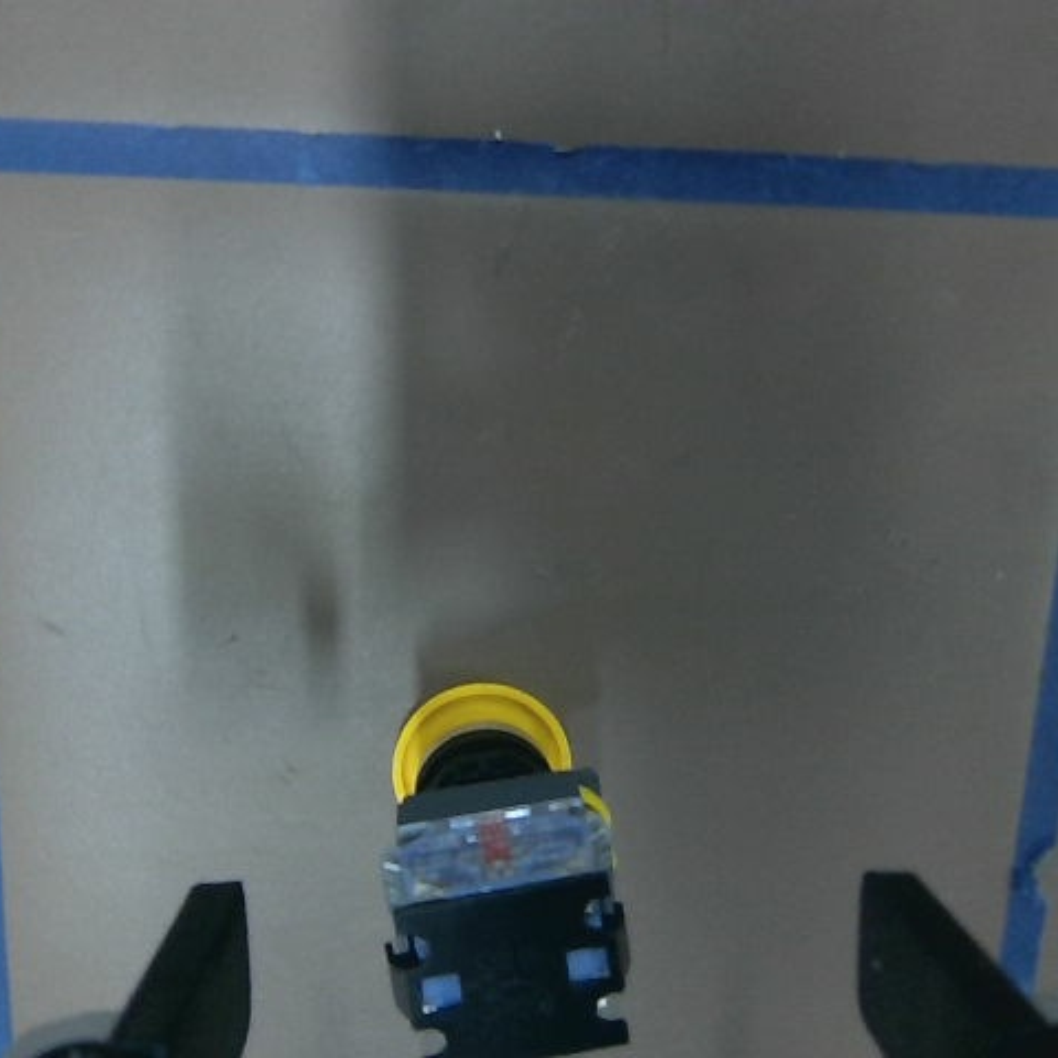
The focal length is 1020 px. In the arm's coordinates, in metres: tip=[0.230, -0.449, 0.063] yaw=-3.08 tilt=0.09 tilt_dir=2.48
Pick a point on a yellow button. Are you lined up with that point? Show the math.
Yellow button: pixel (494, 880)
Going straight down, the gripper lands at: (546, 899)
Offset right in the picture ≈ -0.009 m
Offset up in the picture ≈ 0.006 m
Picture right, in the arm's axes = (cos(yaw), sin(yaw)) = (cos(-3.08), sin(-3.08)) = (-0.998, -0.062)
Picture up, in the arm's axes = (-sin(yaw), cos(yaw)) = (0.062, -0.998)
Move = offset right * picture right + offset up * picture up = -0.009 * (-0.998, -0.062) + 0.006 * (0.062, -0.998) = (0.009, -0.005) m
Target = tip + move = (0.230, -0.449) + (0.009, -0.005) = (0.239, -0.454) m
Length of the move = sqrt(0.009^2 + (-0.005)^2) = 0.010 m
Lined up (within 0.02 m)? 0.010 < 0.02, so yes
